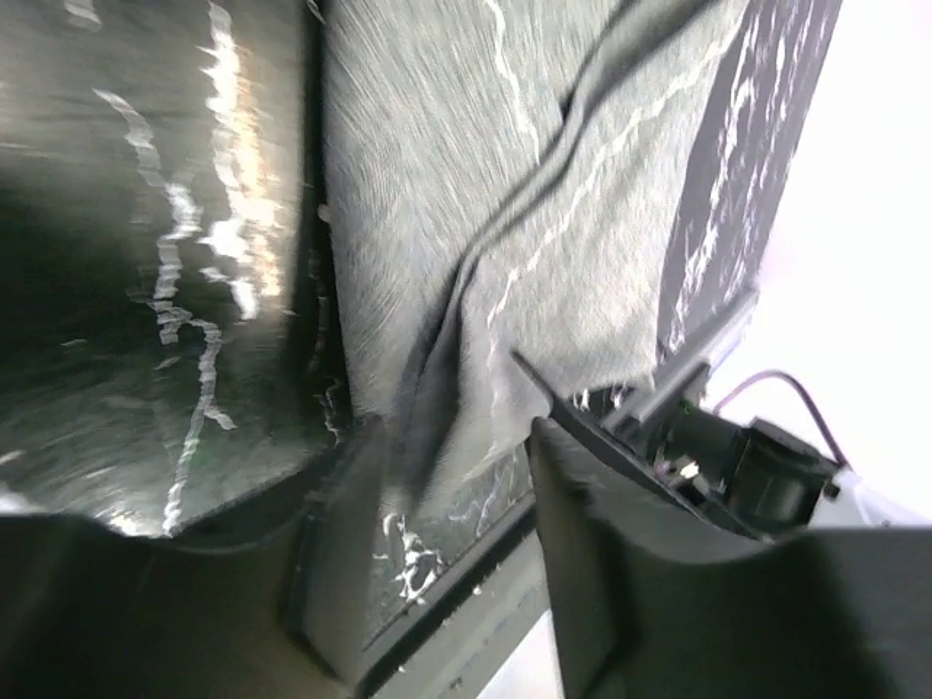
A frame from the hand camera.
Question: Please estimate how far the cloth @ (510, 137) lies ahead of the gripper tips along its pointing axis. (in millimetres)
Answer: 96 mm in the pointing direction.

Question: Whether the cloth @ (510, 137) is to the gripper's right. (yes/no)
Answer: Yes

